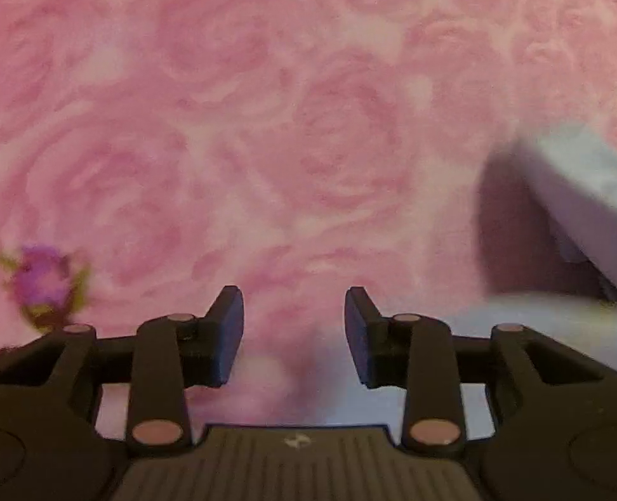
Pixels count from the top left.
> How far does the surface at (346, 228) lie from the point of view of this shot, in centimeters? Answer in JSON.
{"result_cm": 26.4}
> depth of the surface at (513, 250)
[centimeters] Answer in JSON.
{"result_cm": 32.1}
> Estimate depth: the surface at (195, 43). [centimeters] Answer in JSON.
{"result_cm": 24.2}
